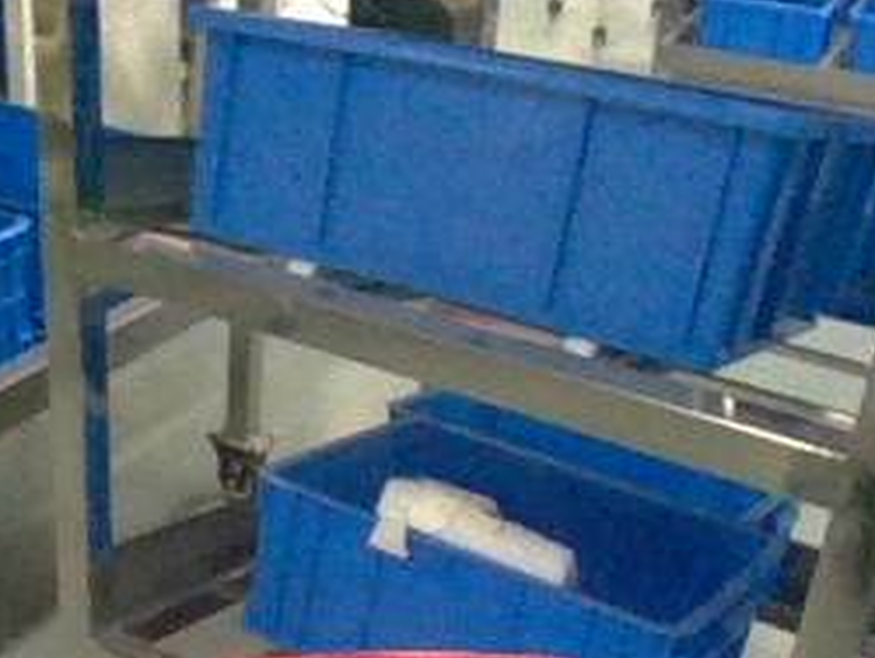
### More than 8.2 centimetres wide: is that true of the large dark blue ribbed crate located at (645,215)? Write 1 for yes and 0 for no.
1

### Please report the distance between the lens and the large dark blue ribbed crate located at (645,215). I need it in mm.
939 millimetres.

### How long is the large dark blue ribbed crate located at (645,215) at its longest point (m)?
0.510 metres.

